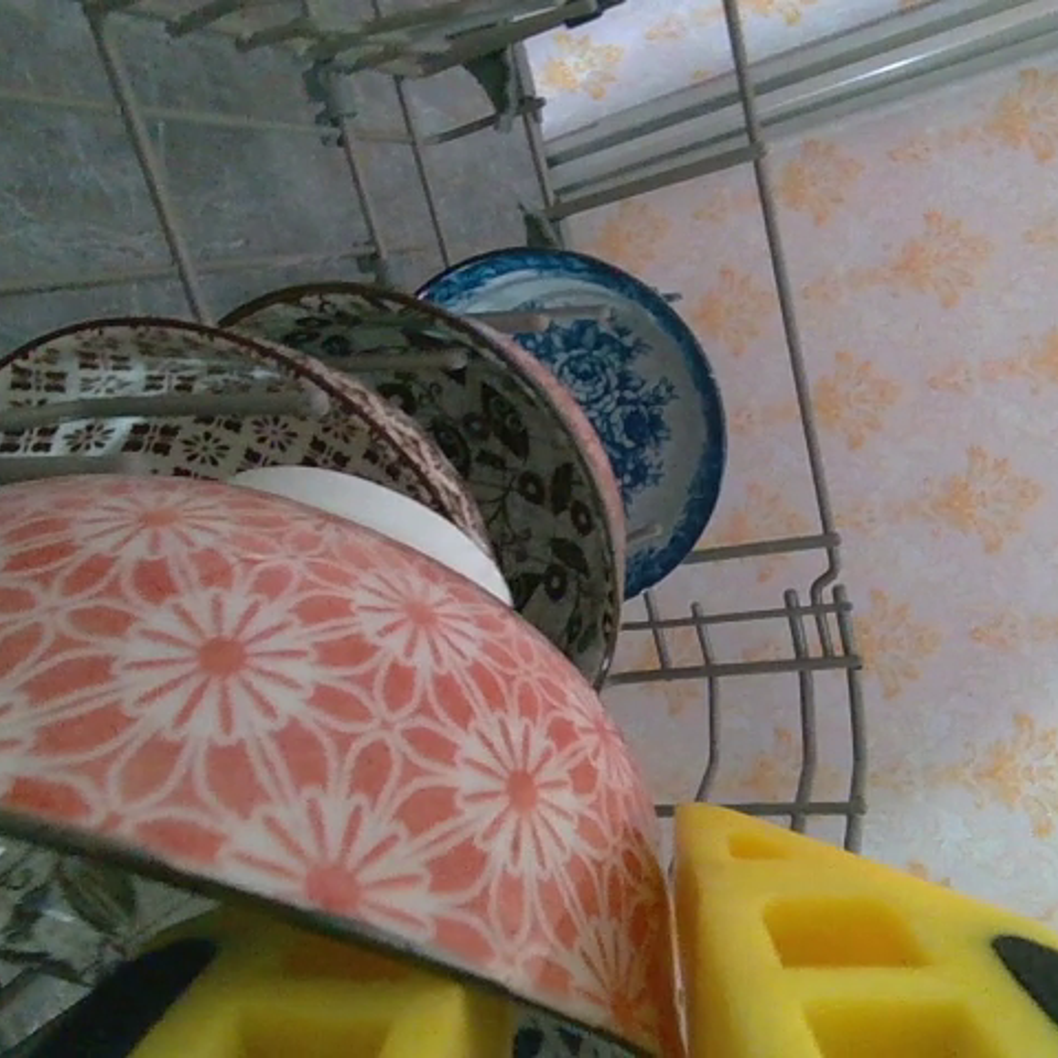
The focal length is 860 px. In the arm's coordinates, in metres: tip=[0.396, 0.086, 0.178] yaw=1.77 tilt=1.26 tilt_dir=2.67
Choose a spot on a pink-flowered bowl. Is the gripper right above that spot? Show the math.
Pink-flowered bowl: pixel (214, 706)
Spot straight below the gripper: (42, 853)
Gap right in the picture ≈ -0.048 m (as if seen from straight overhead; perspective puts the point's pixel right of the landing spot)
Gap up in the picture ≈ 0.008 m
Picture right, in the arm's axes = (cos(yaw), sin(yaw)) = (cos(1.77), sin(1.77)) = (-0.198, 0.980)
Picture up, in the arm's axes = (-sin(yaw), cos(yaw)) = (-0.980, -0.198)
Move = gap right × picture right + gap up × picture up = -0.048 × (-0.198, 0.980) + 0.008 × (-0.980, -0.198) = (0.002, -0.049) m
Goal = tip + move = (0.396, 0.086) + (0.002, -0.049) = (0.398, 0.037) m
Length of the move = √(0.002² + (-0.049)²) = 0.049 m
Lined up (within 0.02 m)? 0.049 ≥ 0.02, so no
